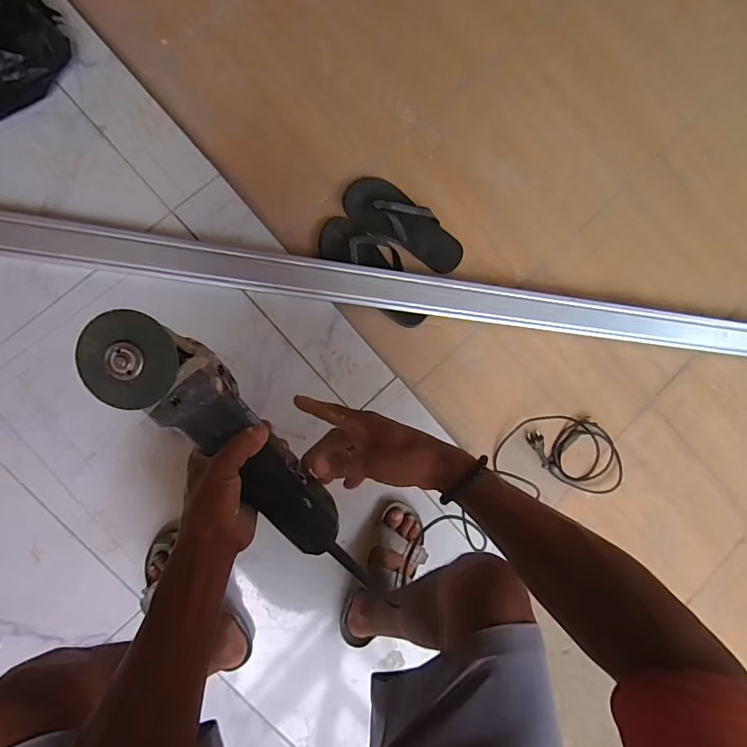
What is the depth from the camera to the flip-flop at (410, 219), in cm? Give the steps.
Edges: (347, 186), (460, 262)
True size parallel to the image plane ≈ 27.0 cm
Size in the image = √((460 − 347)² + (262 − 186)²) = 136 px
Focal length ≈ 440 px
Distance from the camera = focal length × true size ÷ size in the image = 440 × 27.0 ÷ 136 = 87.4 cm
